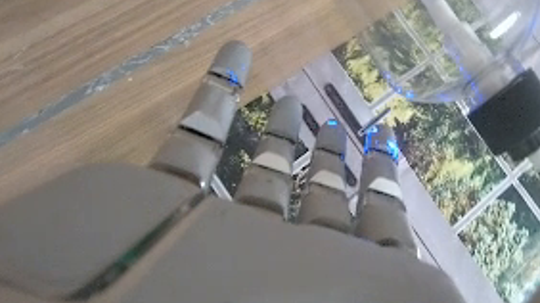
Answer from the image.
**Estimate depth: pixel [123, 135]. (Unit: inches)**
roughly 17.9 in

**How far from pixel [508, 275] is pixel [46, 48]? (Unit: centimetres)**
roughly 55.8 cm

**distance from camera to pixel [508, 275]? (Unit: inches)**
roughly 21.3 in

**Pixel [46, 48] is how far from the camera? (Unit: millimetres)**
roughly 278 mm

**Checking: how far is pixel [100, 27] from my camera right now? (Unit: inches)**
roughly 11.2 in

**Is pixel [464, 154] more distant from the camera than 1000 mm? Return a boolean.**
false

